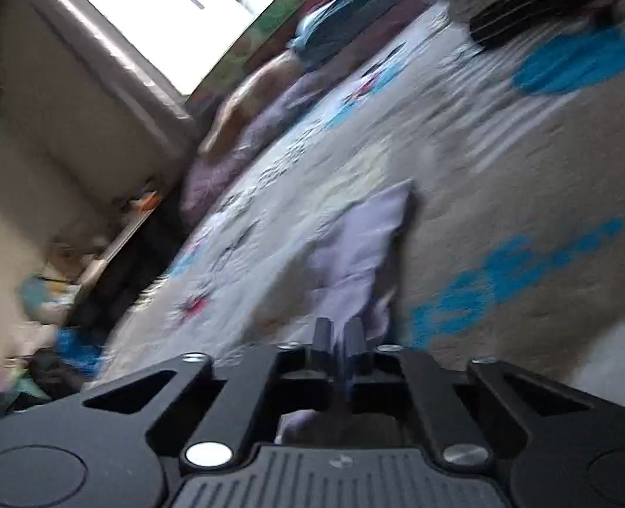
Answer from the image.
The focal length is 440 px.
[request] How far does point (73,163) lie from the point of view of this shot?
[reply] 213.1 cm
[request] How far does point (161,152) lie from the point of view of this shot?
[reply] 194.0 cm
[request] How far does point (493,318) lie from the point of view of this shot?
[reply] 13.4 cm
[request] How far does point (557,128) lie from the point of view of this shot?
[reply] 16.1 cm
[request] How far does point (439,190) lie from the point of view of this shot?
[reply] 21.0 cm
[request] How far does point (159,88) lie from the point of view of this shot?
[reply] 175.8 cm
